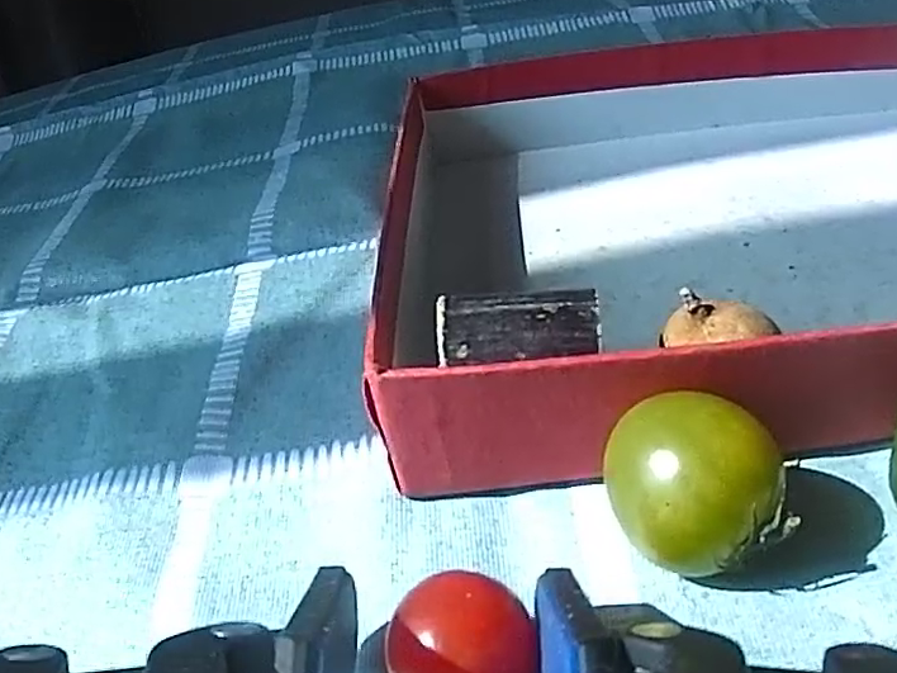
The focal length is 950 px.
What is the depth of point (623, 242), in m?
0.276
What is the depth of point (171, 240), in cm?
33.2
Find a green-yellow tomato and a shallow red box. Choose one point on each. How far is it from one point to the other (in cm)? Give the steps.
Green-yellow tomato: pixel (694, 483), depth ≈ 15.6 cm
Shallow red box: pixel (855, 366), depth ≈ 17.5 cm
Difference across the image ≈ 4.3 cm
Depth difference = 17.5 − 15.6 = 1.9 cm
Straight-line distance = √(difference across the image² + depth difference²) = √(4.3² + 1.9²) = 4.7 cm
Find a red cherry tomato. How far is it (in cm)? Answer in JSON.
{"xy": [458, 644], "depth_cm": 13.6}
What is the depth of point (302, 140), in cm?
39.6
